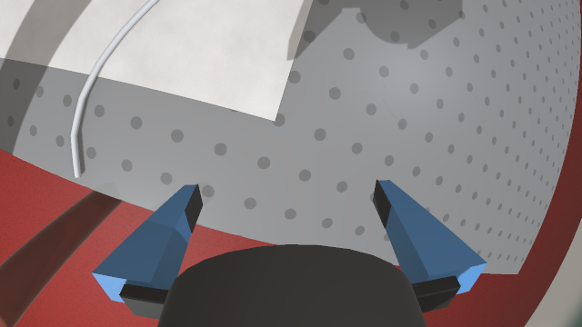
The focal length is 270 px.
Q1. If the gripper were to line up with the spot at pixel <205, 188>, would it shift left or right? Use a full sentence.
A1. The side of the gripper that the spot at pixel <205, 188> is on is the left.

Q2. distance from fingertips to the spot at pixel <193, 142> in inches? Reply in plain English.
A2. Straight-line range from the fingertips to the spot at pixel <193, 142>: 4.6 inches.

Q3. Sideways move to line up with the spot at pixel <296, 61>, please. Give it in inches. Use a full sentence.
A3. The left/right gap between the gripper fingers and the spot at pixel <296, 61> measures 0.3 inches right.

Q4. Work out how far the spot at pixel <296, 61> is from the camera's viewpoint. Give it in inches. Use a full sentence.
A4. The spot at pixel <296, 61> appears at a camera distance of 8.5 inches.

